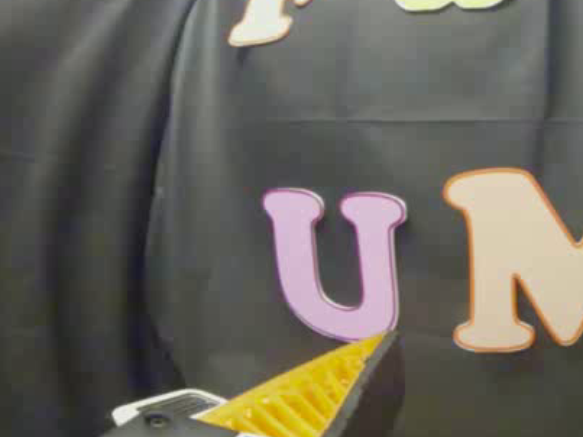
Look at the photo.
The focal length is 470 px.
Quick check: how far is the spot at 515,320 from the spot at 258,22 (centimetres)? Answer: 81.3 cm.
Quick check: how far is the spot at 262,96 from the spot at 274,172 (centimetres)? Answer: 17.4 cm.
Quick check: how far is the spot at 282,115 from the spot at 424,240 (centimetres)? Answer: 38.0 cm.
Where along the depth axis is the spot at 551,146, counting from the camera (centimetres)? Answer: 58.1 cm.
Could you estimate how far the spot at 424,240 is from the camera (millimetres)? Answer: 706 mm.
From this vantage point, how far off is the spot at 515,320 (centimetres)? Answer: 62.1 cm.
